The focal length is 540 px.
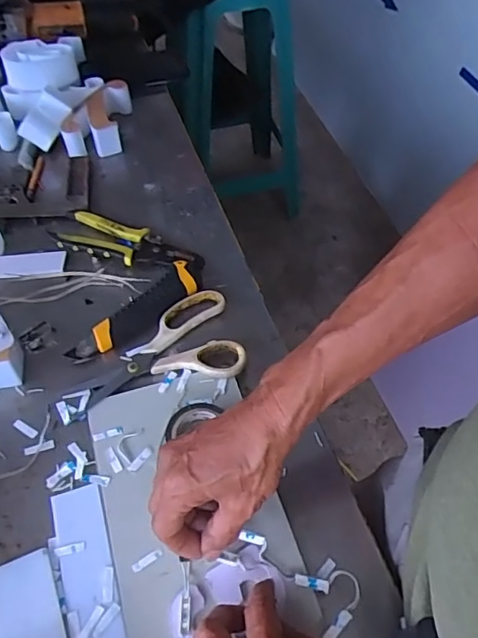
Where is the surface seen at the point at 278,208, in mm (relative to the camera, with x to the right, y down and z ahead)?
(132, -370, 1819)

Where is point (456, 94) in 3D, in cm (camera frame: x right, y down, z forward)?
(62.4, -64.3, 155.0)

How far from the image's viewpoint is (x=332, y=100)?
71.64 inches

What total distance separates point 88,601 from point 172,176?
501 millimetres

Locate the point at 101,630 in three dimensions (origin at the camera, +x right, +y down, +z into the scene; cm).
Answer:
(-9.9, 22.5, 39.5)

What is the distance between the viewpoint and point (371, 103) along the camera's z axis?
1.730m

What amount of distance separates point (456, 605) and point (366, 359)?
0.156 meters

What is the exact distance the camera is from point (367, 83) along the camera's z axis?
5.583 ft

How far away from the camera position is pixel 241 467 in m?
0.361

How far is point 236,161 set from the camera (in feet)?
6.570

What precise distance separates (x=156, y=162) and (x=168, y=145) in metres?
0.040

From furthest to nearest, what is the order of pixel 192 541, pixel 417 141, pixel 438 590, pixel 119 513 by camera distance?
1. pixel 417 141
2. pixel 119 513
3. pixel 192 541
4. pixel 438 590

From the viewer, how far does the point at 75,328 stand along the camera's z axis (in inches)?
22.38

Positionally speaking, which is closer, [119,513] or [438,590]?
[438,590]

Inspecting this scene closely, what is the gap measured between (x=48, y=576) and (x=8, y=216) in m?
0.414

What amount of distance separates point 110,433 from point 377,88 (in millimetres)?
1551

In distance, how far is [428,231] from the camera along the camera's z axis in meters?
0.354

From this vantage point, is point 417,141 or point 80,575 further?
point 417,141

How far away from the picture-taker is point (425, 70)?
5.145 ft

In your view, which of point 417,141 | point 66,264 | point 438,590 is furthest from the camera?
point 417,141

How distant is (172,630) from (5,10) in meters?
0.874

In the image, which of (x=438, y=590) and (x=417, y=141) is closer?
(x=438, y=590)

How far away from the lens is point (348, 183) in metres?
1.846
